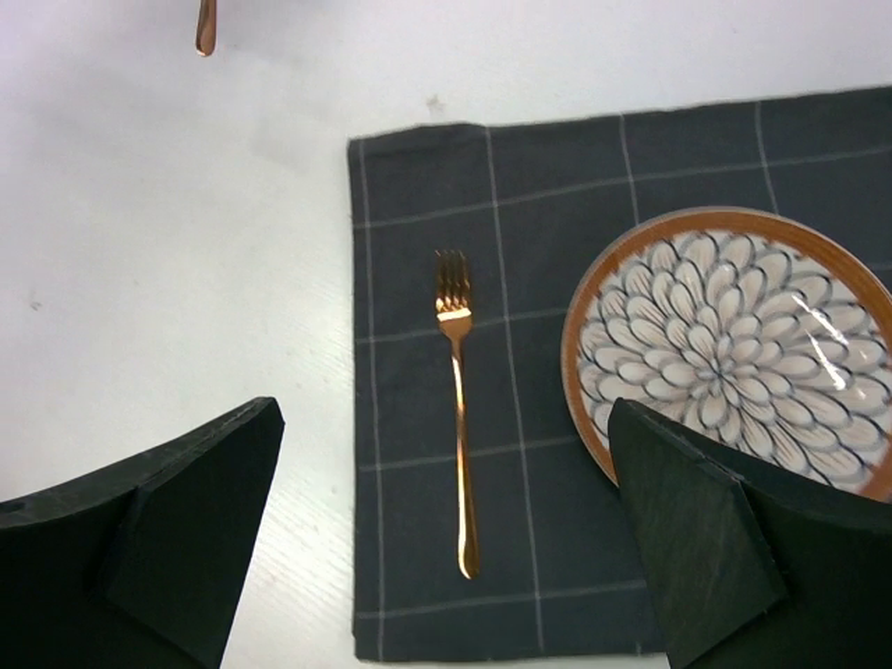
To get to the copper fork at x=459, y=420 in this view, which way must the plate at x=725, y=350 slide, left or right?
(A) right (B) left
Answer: B
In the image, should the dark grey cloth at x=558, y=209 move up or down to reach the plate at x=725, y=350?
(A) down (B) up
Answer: A
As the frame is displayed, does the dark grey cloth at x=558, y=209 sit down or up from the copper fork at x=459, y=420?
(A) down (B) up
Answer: B
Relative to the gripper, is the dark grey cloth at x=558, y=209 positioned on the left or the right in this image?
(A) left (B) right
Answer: B
